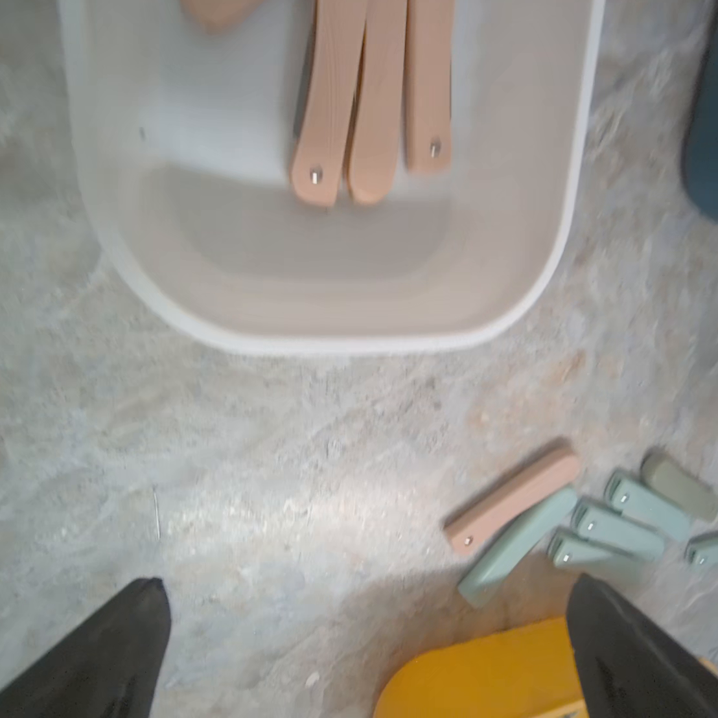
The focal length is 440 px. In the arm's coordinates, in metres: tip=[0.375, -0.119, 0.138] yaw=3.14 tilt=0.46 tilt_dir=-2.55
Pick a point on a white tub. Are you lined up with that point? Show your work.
White tub: pixel (264, 273)
Where the gripper would land: (273, 404)
Error right in the picture ≈ -0.002 m
Error up in the picture ≈ 0.058 m
Picture right, in the arm's axes = (cos(yaw), sin(yaw)) = (cos(3.14), sin(3.14)) = (-1.000, 0.002)
Picture up, in the arm's axes = (-sin(yaw), cos(yaw)) = (-0.002, -1.000)
Move = error right × picture right + error up × picture up = -0.002 × (-1.000, 0.002) + 0.058 × (-0.002, -1.000) = (0.002, -0.058) m
Target = tip + move = (0.375, -0.119) + (0.002, -0.058) = (0.377, -0.177) m
Length of the move = √(0.002² + (-0.058)²) = 0.058 m
Lined up (within 0.02 m)? 0.058 ≥ 0.02, so no
